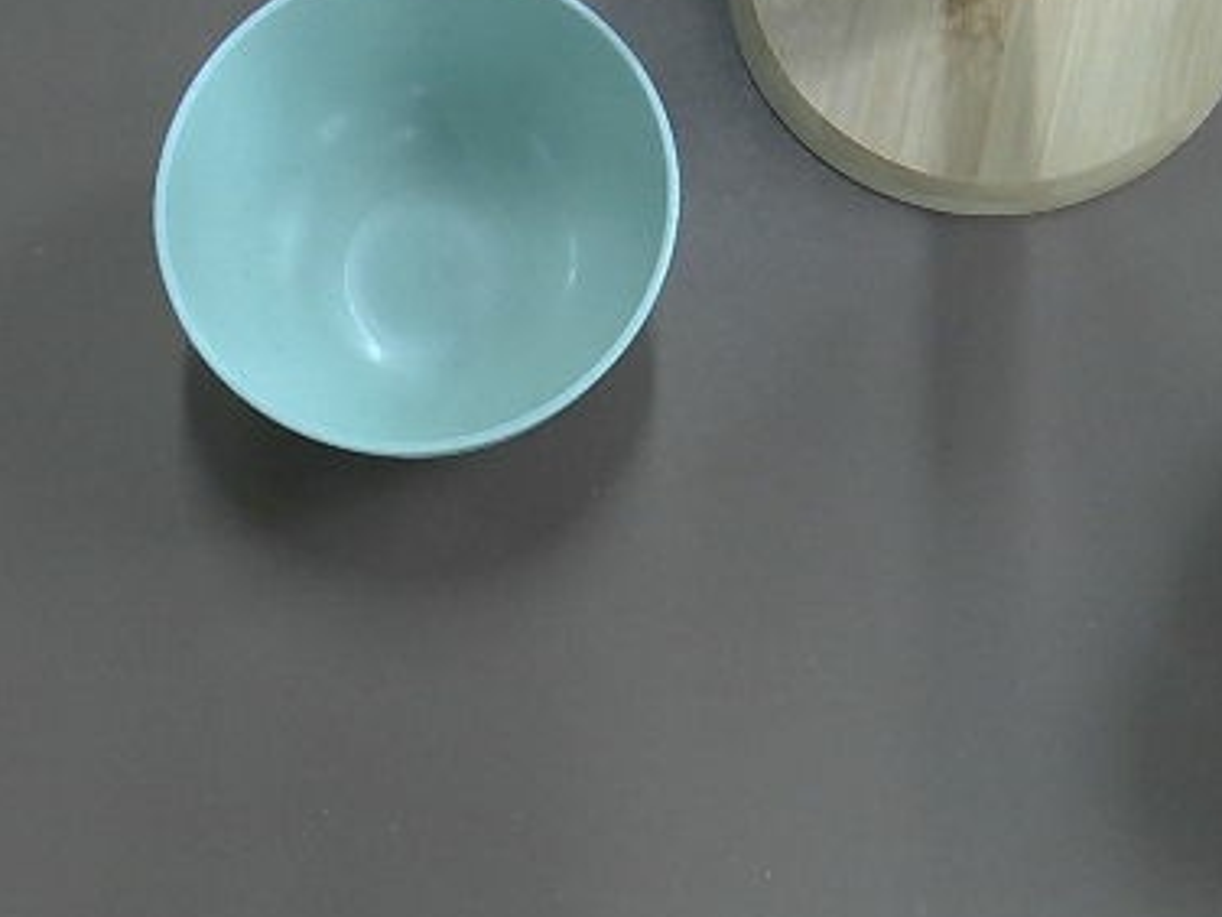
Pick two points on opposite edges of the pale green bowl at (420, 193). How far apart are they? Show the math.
Actual span ≈ 13.4 cm
Edges: (154, 204), (677, 204)
Apparent span = 677 − 154 = 523 px
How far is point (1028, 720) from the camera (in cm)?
40.6
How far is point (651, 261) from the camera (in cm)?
38.0
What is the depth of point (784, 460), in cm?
42.3
